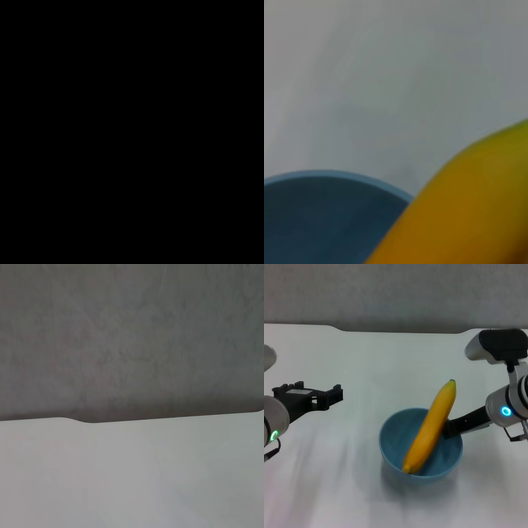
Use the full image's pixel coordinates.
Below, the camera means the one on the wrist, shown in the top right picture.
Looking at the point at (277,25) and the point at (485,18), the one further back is the point at (277,25).
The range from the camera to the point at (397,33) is 313 mm.
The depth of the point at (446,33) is 303 mm.
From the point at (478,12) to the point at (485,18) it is 7 mm.
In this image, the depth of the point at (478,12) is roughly 303 mm.
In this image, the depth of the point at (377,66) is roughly 306 mm.
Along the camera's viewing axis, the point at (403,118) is 285 mm out.
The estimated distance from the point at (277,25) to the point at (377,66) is 93 mm.
